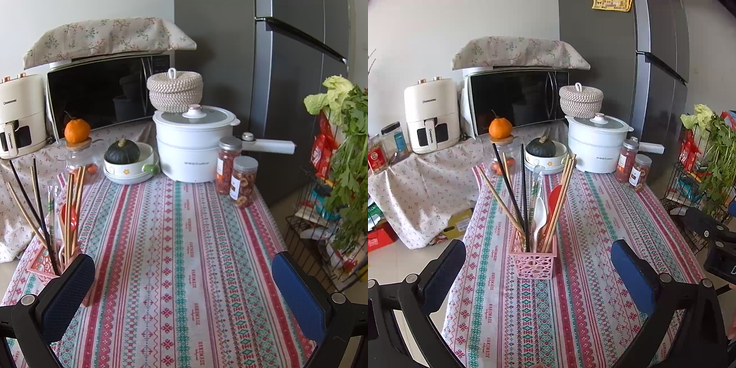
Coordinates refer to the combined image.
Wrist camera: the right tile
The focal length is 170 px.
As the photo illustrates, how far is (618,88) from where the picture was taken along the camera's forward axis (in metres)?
0.709

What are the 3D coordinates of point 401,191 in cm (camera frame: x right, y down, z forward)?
(-61.1, 2.1, 50.9)

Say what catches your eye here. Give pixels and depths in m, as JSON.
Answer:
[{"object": "table", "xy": [601, 226], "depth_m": 0.433}, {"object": "white spoon", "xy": [540, 215], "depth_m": 0.292}, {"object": "pink basket", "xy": [532, 261], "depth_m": 0.271}, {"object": "red spoon", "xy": [555, 196], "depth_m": 0.276}]

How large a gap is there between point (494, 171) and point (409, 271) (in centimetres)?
63.3

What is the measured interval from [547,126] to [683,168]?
2.111 feet

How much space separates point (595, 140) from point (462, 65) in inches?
19.65

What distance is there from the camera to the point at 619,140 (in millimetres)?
550

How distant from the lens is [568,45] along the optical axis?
0.595 m

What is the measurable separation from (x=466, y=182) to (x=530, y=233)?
55.7cm

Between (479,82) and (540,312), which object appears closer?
(540,312)

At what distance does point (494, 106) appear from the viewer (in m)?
0.593

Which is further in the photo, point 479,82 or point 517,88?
point 517,88

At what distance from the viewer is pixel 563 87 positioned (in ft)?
1.967

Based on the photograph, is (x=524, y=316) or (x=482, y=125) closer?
(x=524, y=316)

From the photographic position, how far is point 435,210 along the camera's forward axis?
614 millimetres

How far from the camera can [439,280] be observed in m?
0.065

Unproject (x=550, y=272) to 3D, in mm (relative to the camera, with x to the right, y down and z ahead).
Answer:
(-1, 162, 291)

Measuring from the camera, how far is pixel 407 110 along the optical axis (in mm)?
454
